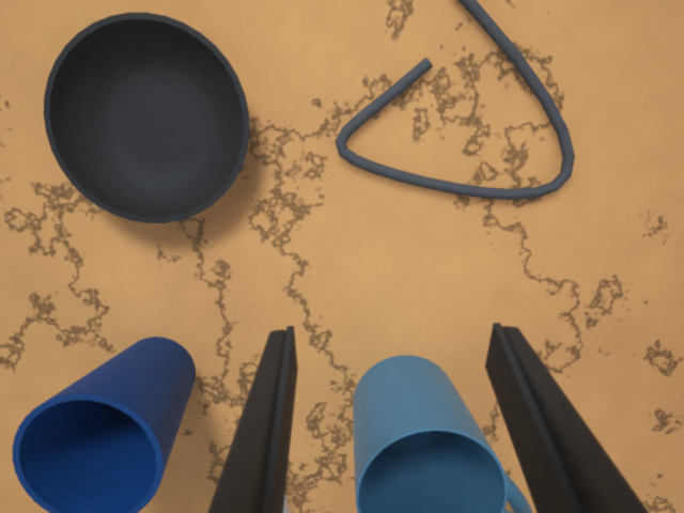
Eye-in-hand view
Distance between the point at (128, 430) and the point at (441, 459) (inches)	7.3 inches
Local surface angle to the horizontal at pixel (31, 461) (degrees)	84 degrees
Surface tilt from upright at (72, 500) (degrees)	7 degrees
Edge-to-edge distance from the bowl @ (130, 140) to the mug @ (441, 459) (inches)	5.4 inches
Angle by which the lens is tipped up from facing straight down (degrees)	12 degrees
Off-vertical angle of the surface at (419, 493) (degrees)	2 degrees
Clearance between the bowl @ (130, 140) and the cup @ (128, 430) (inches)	2.8 inches
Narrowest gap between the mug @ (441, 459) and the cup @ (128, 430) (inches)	3.5 inches
